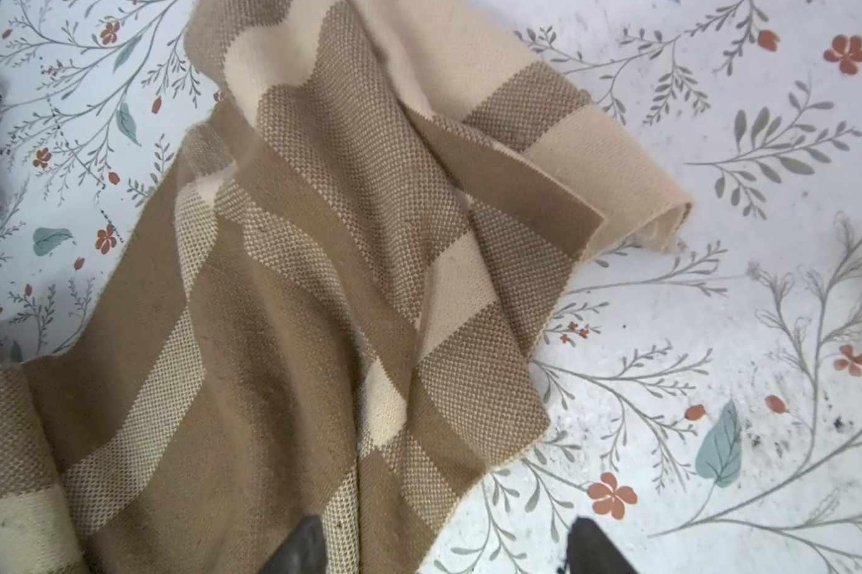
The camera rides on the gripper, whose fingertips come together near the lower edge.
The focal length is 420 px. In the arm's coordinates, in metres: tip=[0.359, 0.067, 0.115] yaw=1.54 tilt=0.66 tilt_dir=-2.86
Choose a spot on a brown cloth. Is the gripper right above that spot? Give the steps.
Brown cloth: pixel (293, 370)
Going straight down, the gripper lands at: (495, 469)
Offset right in the image ≈ -0.093 m
Offset up in the image ≈ 0.038 m
Image right, in the arm's axes = (cos(yaw), sin(yaw)) = (cos(1.54), sin(1.54)) = (0.031, 1.000)
Image up, in the arm's axes = (-sin(yaw), cos(yaw)) = (-1.000, 0.031)
Move = offset right × image right + offset up × image up = -0.093 × (0.031, 1.000) + 0.038 × (-1.000, 0.031) = (-0.041, -0.092) m
Target = tip + move = (0.359, 0.067) + (-0.041, -0.092) = (0.318, -0.025) m
Length of the move = √((-0.041)² + (-0.092)²) = 0.101 m
Lined up (within 0.02 m)? 0.101 ≥ 0.02, so no
